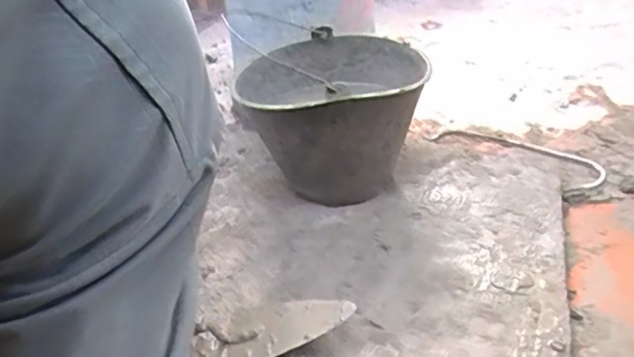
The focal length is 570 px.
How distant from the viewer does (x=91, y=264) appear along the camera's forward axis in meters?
0.226

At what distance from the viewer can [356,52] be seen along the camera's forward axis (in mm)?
901

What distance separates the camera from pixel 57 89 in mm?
189

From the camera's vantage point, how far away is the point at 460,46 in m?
1.364

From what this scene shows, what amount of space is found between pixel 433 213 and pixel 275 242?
0.754ft

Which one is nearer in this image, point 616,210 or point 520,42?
point 616,210

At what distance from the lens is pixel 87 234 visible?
0.218 meters

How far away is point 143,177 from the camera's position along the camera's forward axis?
22.2 cm

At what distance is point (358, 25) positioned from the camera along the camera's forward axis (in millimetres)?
1014

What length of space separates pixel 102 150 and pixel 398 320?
53.1 centimetres

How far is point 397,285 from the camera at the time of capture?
2.337 feet

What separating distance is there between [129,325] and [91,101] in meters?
0.106

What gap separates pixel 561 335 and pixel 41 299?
0.567 metres

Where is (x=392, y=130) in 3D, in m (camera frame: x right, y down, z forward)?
(0.105, -0.066, 0.790)

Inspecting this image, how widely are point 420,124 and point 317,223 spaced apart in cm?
36.4

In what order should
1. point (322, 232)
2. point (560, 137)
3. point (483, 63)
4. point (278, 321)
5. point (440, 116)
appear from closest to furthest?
1. point (278, 321)
2. point (322, 232)
3. point (560, 137)
4. point (440, 116)
5. point (483, 63)

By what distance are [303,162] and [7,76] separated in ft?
2.049

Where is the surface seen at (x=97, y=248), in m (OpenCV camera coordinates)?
(-0.087, 0.027, 0.225)

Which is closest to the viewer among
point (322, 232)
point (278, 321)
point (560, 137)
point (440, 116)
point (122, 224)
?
point (122, 224)

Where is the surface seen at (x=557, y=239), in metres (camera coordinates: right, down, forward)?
(0.320, 0.081, 0.759)

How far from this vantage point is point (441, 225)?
80.2 centimetres

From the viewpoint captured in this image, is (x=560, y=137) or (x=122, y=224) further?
(x=560, y=137)

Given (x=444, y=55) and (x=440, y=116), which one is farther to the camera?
(x=444, y=55)
